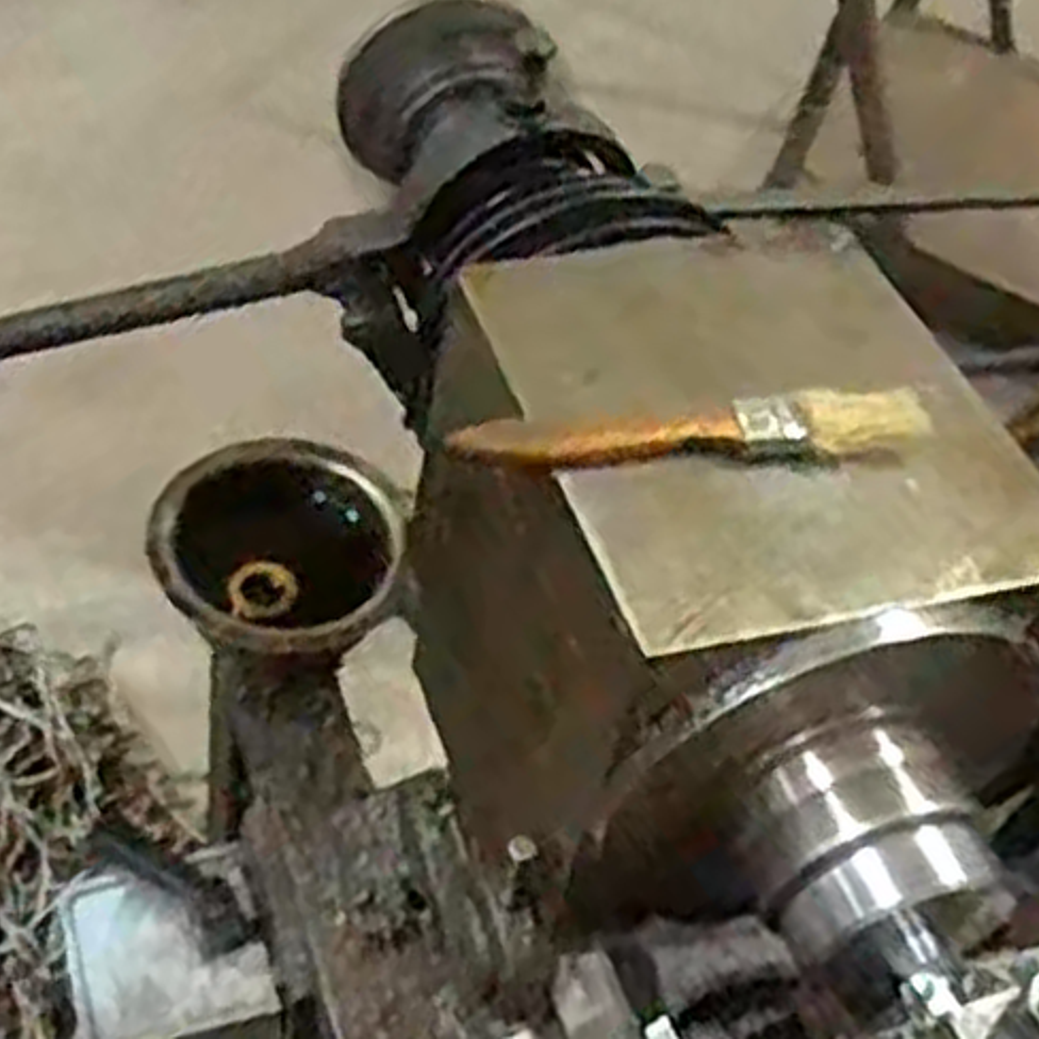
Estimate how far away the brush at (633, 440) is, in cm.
46.2
